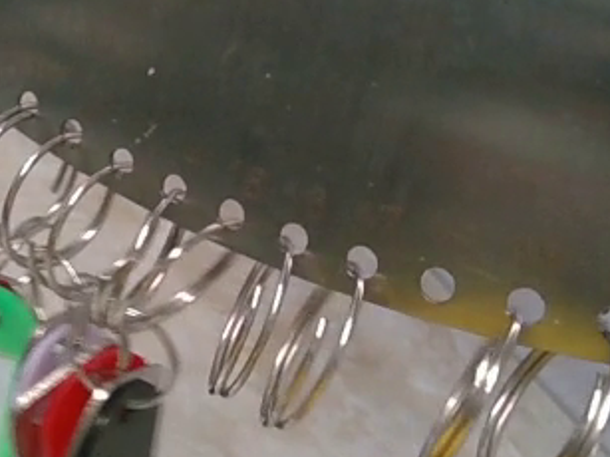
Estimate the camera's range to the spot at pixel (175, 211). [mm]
Somewhere near 107 mm.
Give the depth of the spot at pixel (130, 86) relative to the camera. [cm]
10.6 cm or so.
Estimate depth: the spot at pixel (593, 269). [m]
It's about 0.085 m away.
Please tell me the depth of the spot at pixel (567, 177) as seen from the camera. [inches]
About 3.3 in from the camera.
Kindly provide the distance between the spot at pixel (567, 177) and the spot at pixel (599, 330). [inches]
Close to 0.7 in.
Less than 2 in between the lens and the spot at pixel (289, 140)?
No
